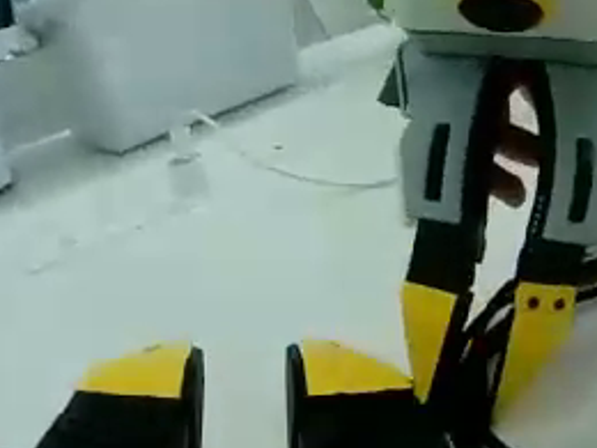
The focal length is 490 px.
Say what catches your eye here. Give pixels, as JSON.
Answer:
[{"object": "thin white cord", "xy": [340, 182]}]

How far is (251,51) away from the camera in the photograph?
2.276 feet

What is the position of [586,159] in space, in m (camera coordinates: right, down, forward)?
(0.095, -0.015, 0.139)

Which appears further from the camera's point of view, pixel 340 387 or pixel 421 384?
pixel 421 384

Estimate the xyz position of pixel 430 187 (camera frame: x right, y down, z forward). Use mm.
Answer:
(47, -12, 168)

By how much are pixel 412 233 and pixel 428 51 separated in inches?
6.09

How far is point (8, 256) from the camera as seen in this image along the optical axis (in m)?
0.381

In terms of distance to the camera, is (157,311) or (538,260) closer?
(538,260)

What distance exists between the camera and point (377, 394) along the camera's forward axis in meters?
0.090

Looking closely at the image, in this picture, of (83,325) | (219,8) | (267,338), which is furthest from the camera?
(219,8)

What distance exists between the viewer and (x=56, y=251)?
37.9 centimetres

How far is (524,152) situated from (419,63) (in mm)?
59

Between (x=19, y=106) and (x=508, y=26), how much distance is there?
0.981 meters

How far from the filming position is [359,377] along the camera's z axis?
0.097 metres

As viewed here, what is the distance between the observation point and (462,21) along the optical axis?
0.389 ft

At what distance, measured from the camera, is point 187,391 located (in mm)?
91

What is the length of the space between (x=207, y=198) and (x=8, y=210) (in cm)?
26.8

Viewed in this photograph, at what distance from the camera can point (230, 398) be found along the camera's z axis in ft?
0.683
